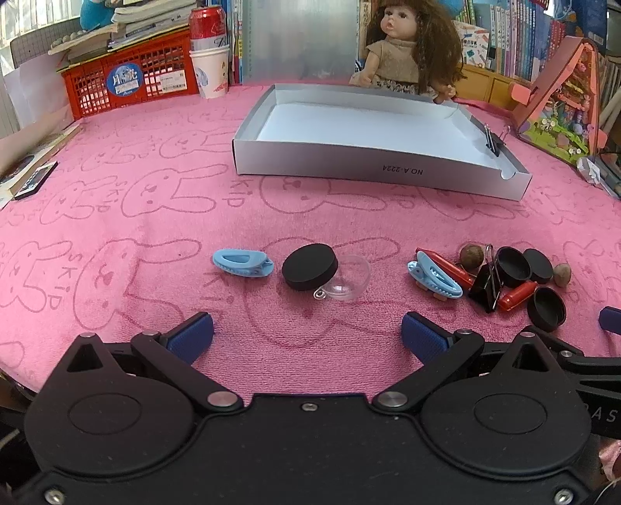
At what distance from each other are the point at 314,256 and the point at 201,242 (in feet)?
0.280

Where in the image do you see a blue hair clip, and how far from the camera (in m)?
(241, 263), 0.172 m

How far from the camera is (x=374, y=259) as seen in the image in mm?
192

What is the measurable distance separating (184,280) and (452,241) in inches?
7.73

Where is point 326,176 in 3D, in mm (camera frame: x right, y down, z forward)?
(16, -61, 256)

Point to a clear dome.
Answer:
(347, 281)

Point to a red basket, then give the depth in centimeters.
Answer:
(128, 81), 47.4 centimeters

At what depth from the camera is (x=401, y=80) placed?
1.419ft

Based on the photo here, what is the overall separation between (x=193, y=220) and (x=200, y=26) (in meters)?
0.394

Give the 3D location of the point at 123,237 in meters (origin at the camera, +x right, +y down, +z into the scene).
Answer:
(-0.151, -0.006, 0.201)

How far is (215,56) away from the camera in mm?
419

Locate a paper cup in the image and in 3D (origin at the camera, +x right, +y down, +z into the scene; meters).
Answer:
(209, 72), at (-0.181, -0.313, 0.436)

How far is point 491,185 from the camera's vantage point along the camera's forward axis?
9.59 inches

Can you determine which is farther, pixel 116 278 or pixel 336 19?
pixel 336 19

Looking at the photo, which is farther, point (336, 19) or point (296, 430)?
point (336, 19)

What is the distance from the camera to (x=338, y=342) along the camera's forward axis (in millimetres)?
150

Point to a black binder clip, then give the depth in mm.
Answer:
[492,141], 293 mm

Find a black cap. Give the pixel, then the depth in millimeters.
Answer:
(309, 266), 169 millimeters

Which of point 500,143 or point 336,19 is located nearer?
point 500,143

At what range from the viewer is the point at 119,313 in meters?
0.154

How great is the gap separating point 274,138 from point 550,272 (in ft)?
1.026

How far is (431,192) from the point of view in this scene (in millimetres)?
251

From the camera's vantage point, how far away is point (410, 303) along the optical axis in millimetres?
166
